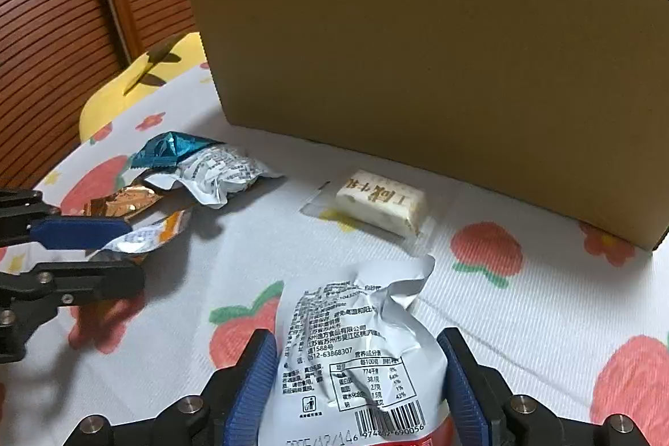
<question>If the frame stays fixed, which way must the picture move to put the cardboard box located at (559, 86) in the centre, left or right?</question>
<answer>left</answer>
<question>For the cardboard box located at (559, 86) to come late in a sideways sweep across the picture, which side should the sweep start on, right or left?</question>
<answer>left</answer>
